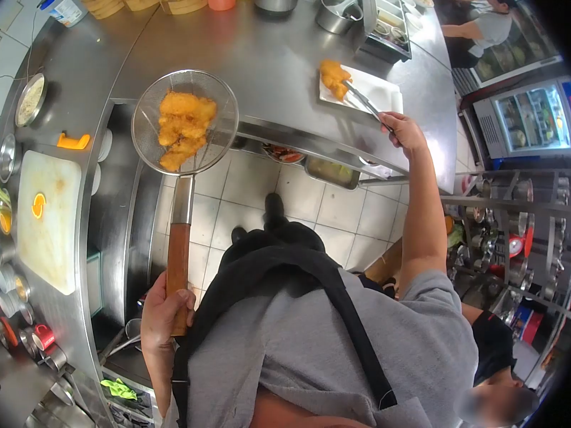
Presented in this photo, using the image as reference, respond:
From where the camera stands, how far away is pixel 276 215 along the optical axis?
1251 millimetres

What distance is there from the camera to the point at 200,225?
4.206 ft

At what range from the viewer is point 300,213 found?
4.435ft

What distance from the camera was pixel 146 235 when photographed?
3.317 ft

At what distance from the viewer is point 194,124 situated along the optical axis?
0.404 meters

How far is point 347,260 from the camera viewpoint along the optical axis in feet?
4.732

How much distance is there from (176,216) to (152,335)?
0.717 ft

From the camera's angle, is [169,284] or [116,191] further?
[116,191]

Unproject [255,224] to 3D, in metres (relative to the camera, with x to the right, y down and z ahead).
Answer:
(-0.181, 0.063, 1.326)

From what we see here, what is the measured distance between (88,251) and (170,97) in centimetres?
83.6

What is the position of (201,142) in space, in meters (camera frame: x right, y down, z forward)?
(-0.174, -0.150, 0.419)

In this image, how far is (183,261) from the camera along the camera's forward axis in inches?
13.32

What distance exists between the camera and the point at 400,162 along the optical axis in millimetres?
518

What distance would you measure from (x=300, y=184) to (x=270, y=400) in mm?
1251

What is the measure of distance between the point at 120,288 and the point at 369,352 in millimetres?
1035

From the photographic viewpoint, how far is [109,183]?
2.293 ft

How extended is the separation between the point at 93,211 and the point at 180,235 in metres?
0.718

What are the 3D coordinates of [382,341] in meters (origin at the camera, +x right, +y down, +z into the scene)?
(0.096, 0.121, 0.170)

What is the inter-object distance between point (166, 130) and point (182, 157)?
0.243 feet
